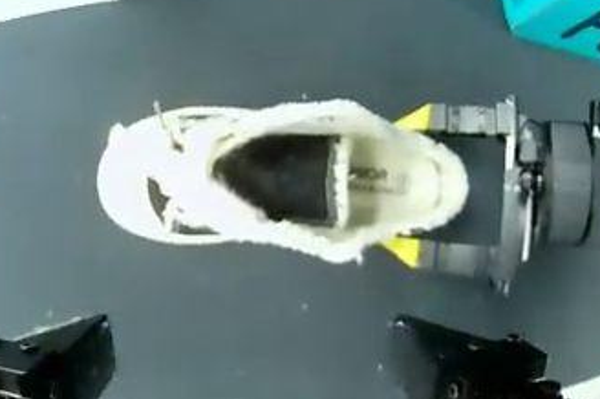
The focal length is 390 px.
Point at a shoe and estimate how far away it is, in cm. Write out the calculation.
Location: (319, 178)
Endpoints: (282, 105), (282, 246)
Size in the image = 246 - 105 = 141 px
True size: about 7.8 cm
Distance from the camera = focal length * true size / size in the image = 390 * 7.8 / 141 = 21.6 cm
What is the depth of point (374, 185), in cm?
27.7
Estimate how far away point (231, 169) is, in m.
0.230
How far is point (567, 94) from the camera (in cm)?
30.3
